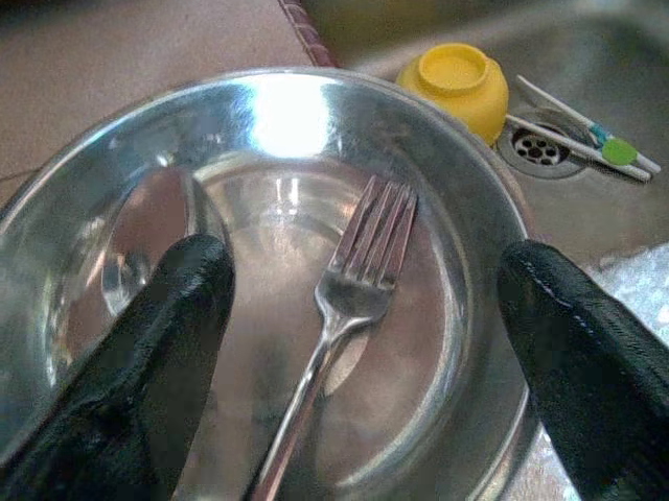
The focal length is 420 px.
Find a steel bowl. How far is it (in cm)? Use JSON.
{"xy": [421, 416], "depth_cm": 12.5}
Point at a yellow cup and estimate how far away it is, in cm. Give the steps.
Location: (454, 75)
Opposite edges: (421, 55), (505, 111)
Size in the image = sqrt((505 - 421)**2 + (111 - 55)**2) = 101 px
True size ~ 8.6 cm
Distance from the camera = focal length * true size / size in the image = 420 * 8.6 / 101 = 35.8 cm
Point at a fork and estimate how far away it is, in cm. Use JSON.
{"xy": [356, 284], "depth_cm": 14.8}
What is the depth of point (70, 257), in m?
0.154
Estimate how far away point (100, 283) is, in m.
0.150
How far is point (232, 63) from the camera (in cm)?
22.0
